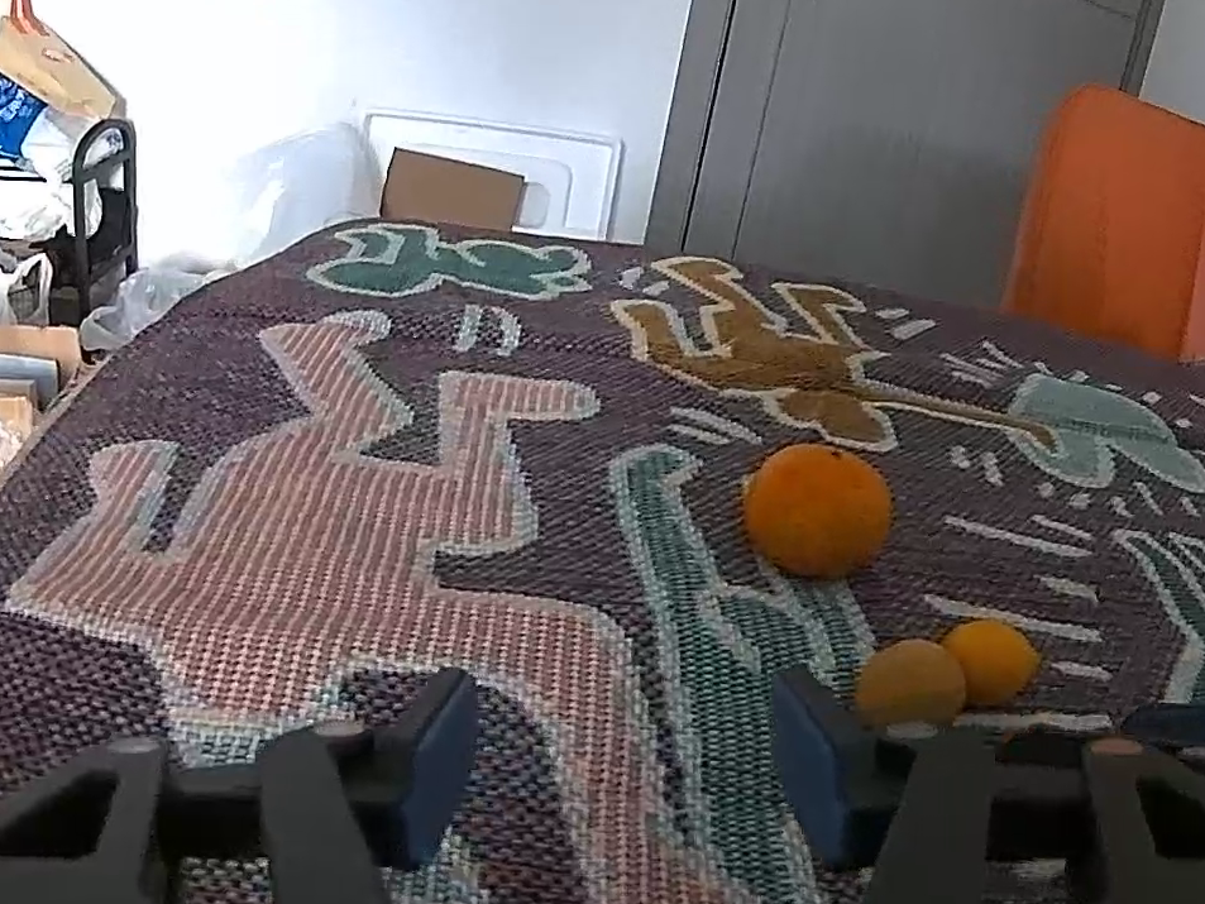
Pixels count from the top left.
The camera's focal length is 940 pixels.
If fog creeps into the image from the bottom edge, which of the small yellow-orange fruit near (909, 679) or the large orange near (818, 507) is swallowed first?
A) the large orange
B) the small yellow-orange fruit
B
Pulling the small yellow-orange fruit near (909, 679) to centre it in the picture: is the trailing edge its left or right side?
A) right
B) left
A
